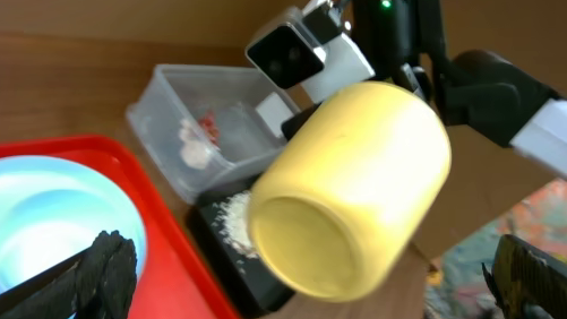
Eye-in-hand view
**Which half of the photo, right or left, would you crop off to get rid of the part of the pale blue-white bowl at [35, 203]?**
Left.

**If the robot kept only the right half of the image, would the part of the pale blue-white bowl at [35, 203] still be visible?**
No.

**Would tapping the red tray at [179, 299] from the left move it closer to the middle of the image?**
Yes.

